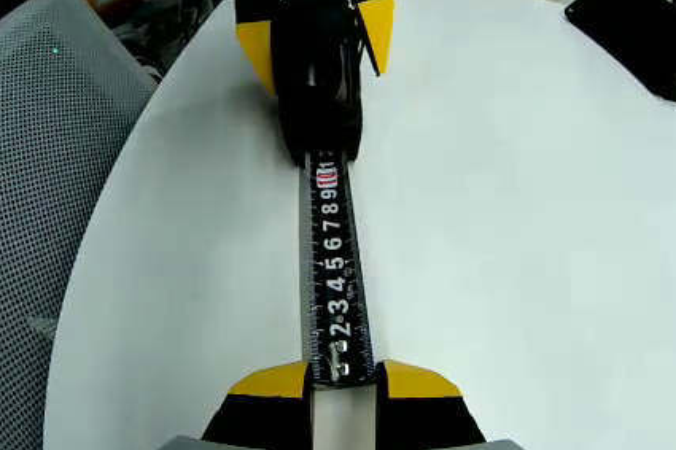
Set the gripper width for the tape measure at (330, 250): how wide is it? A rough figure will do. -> 1 in
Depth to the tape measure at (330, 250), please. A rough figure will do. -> 6 in
